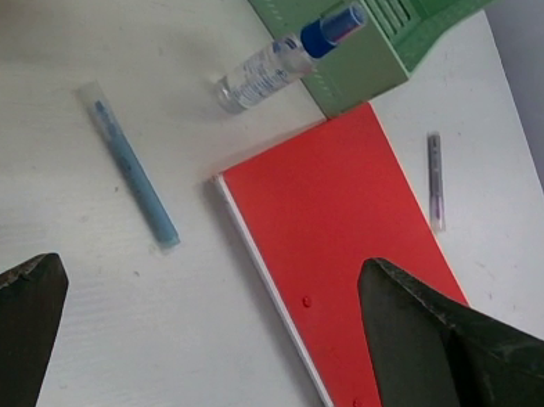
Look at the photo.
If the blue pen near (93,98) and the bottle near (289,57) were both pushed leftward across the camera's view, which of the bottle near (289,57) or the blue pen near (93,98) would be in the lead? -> the blue pen
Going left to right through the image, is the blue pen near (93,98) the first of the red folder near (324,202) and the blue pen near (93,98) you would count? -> yes
